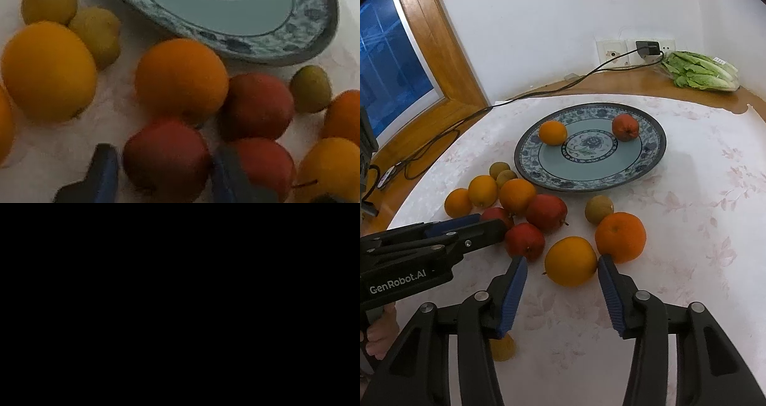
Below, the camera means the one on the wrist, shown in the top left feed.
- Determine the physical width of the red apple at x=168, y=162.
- 2.9 centimeters
